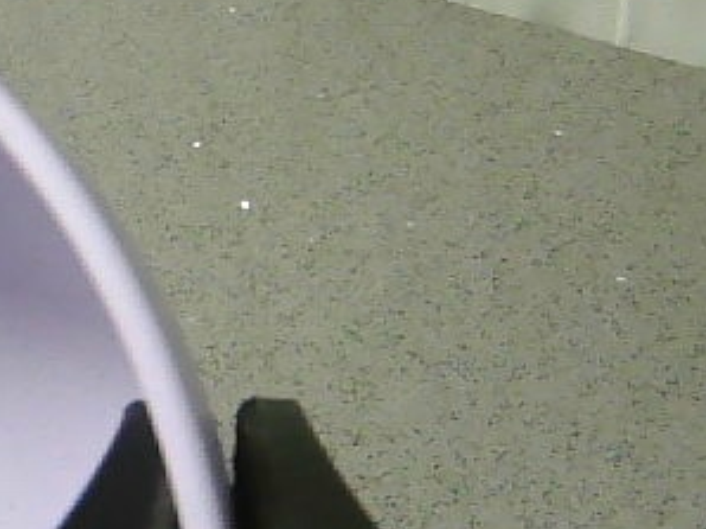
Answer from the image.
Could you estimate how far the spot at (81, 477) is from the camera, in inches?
6.1 inches.
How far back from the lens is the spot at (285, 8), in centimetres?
90.7 centimetres.
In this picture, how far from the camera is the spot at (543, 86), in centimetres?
80.7 centimetres.
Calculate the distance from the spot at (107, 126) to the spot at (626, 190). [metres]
0.351 metres.
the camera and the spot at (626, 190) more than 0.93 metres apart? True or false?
False.
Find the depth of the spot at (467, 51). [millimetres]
843 millimetres.
